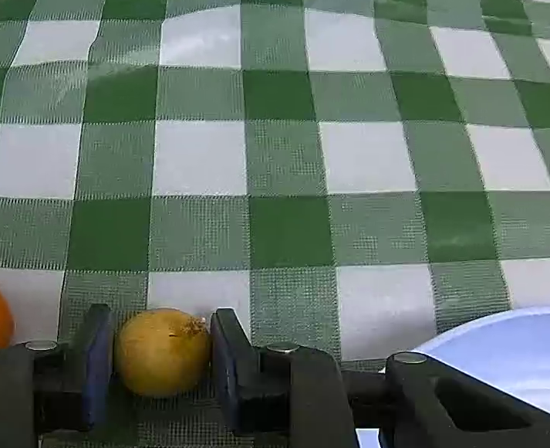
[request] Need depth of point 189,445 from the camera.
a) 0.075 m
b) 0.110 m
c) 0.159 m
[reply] c) 0.159 m
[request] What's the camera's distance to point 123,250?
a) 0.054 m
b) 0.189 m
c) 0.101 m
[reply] b) 0.189 m
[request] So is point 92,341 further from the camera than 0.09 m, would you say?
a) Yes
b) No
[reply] a) Yes
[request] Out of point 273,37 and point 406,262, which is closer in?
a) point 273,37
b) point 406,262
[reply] b) point 406,262
